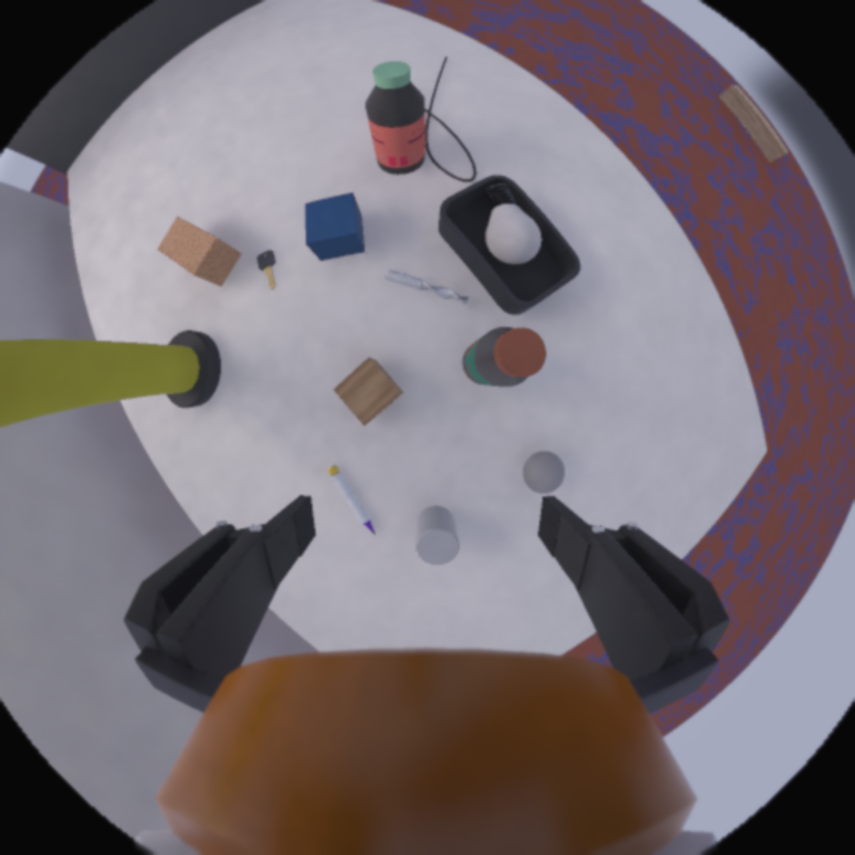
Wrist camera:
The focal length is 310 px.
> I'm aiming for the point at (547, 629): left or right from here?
right
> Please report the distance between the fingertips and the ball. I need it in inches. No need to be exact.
7
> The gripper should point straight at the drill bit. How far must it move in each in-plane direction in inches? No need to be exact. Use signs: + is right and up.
+0, +6
